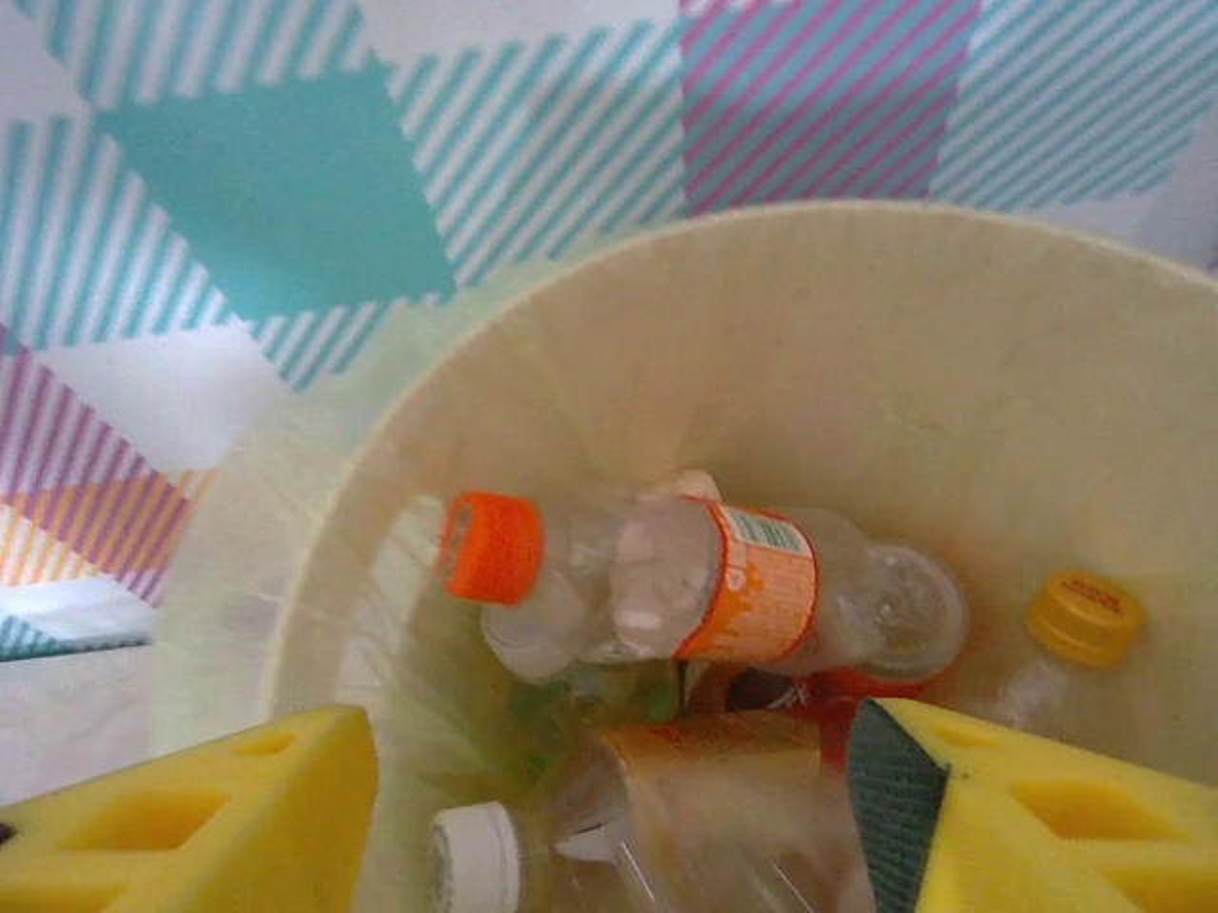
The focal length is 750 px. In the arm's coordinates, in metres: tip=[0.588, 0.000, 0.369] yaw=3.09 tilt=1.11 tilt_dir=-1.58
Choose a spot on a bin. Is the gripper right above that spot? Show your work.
Bin: pixel (986, 388)
Going straight down, the gripper lands at: (650, 885)
Gap right in the image ~ 0.116 m
Gap up in the image ~ 0.136 m
Image right, in the arm's axes = (cos(yaw), sin(yaw)) = (cos(3.09), sin(3.09)) = (-0.999, 0.052)
Image up, in the arm's axes = (-sin(yaw), cos(yaw)) = (-0.052, -0.999)
Move = gap right * image right + gap up * image up = 0.116 * (-0.999, 0.052) + 0.136 * (-0.052, -0.999) = (-0.123, -0.130) m
Goal = tip + move = (0.588, 0.000) + (-0.123, -0.130) = (0.465, -0.130) m
Length of the move = sqrt((-0.123)**2 + (-0.130)**2) = 0.179 m
Lined up (within 0.02 m)? 0.179 >= 0.02, so no
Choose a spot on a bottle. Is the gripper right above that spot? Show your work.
Bottle: pixel (628, 575)
Going straight down, the gripper lands at: (650, 885)
Gap right in the image ~ -0.002 m
Gap up in the image ~ 0.081 m
Image right, in the arm's axes = (cos(yaw), sin(yaw)) = (cos(3.09), sin(3.09)) = (-0.999, 0.052)
Image up, in the arm's axes = (-sin(yaw), cos(yaw)) = (-0.052, -0.999)
Move = gap right * image right + gap up * image up = -0.002 * (-0.999, 0.052) + 0.081 * (-0.052, -0.999) = (-0.002, -0.081) m
Goal = tip + move = (0.588, 0.000) + (-0.002, -0.081) = (0.586, -0.081) m
Length of the move = sqrt((-0.002)**2 + (-0.081)**2) = 0.081 m
Lined up (within 0.02 m)? 0.081 >= 0.02, so no
